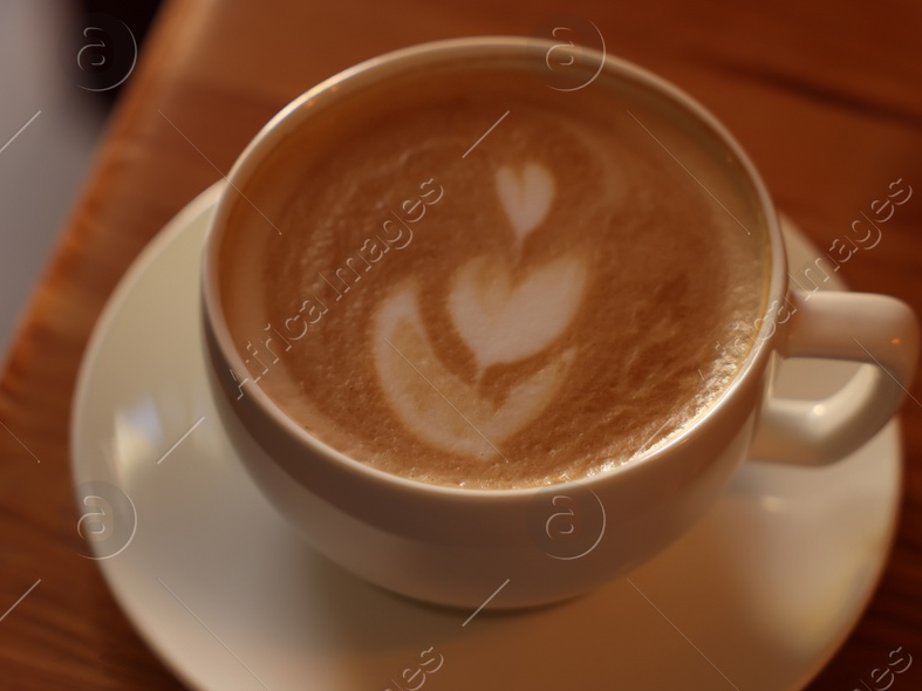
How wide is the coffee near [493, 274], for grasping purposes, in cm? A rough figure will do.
It measures about 10 cm.
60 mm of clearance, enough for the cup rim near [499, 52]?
No
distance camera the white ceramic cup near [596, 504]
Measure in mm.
Around 343 mm.
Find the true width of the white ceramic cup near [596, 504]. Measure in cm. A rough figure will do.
It's about 9 cm across.
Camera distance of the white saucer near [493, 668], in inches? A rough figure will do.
Roughly 14 in.
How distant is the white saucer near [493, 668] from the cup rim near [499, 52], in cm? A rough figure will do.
approx 11 cm
